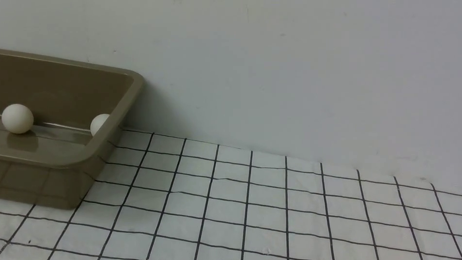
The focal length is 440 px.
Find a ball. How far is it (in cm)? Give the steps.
Location: (17, 117)
Endpoints: (17, 104), (17, 133)
Apparent span = 133 - 104 = 29 px
Physical span ≈ 3.9 cm
Distance from the camera = focal length * physical span / apparent span = 440 * 3.9 / 29 = 59.2 cm
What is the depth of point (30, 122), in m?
0.602
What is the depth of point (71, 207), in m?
0.495
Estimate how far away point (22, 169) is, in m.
0.447
